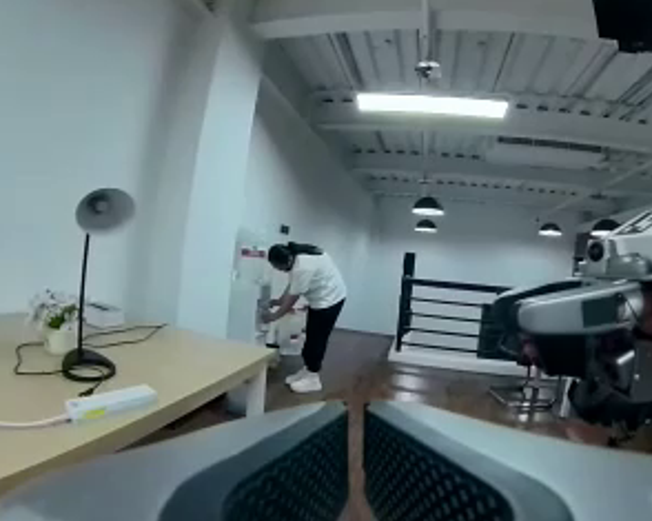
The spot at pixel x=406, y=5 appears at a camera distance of 1.56 meters.
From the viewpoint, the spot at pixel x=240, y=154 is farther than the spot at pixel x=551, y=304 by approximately 1.89 meters.
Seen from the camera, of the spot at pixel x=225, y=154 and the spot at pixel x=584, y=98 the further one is the spot at pixel x=584, y=98.
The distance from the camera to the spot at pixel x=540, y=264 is 4.30 meters.
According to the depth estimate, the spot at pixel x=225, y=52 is 1.75 meters from the camera.
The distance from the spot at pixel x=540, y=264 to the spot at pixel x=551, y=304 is 5.02 meters.
